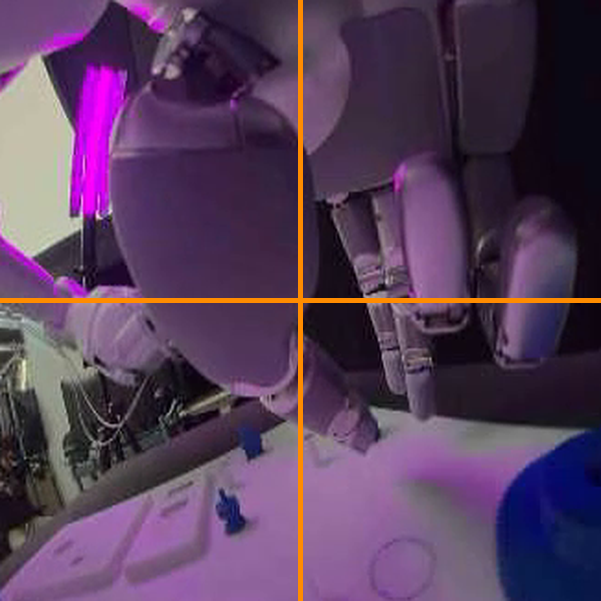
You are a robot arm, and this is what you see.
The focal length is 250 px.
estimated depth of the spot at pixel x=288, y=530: 105 mm
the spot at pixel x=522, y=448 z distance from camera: 76 mm
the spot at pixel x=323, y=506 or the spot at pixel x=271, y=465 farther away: the spot at pixel x=271, y=465
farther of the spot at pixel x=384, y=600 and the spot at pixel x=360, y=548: the spot at pixel x=360, y=548
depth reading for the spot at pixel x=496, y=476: 72 mm
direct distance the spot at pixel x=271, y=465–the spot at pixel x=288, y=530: 90 mm
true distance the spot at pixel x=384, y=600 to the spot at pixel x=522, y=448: 83 mm
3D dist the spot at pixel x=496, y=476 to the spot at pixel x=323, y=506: 87 mm
